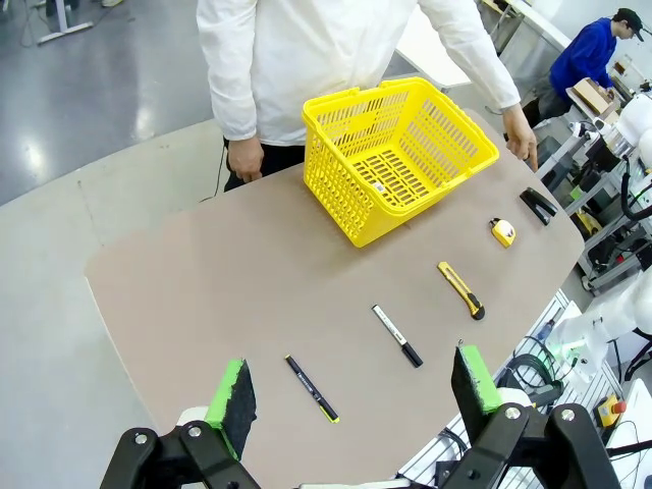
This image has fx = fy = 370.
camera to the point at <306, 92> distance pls I'd say 70.5 centimeters.
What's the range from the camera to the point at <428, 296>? It's roughly 70.6 centimeters from the lens.
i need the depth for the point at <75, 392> Somewhere near 112.1 centimeters.
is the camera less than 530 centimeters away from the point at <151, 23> yes
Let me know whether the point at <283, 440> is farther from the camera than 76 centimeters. no
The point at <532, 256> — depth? The camera is 84.9 centimeters from the point at <532, 256>.
